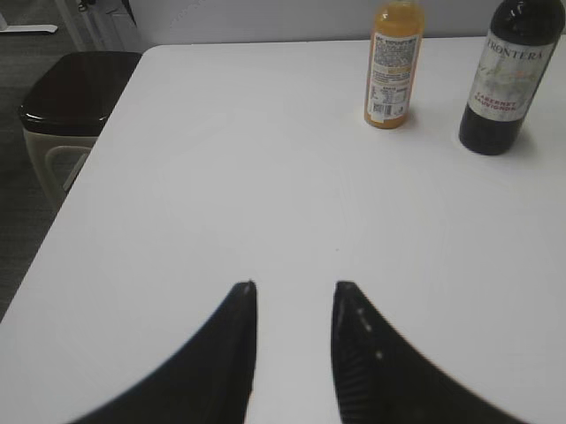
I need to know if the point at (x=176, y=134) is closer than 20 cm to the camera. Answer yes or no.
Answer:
no
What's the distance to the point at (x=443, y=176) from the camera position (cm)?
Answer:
41.4 cm
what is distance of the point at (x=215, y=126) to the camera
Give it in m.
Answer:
0.481 m
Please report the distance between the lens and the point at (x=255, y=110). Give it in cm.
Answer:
49.7 cm
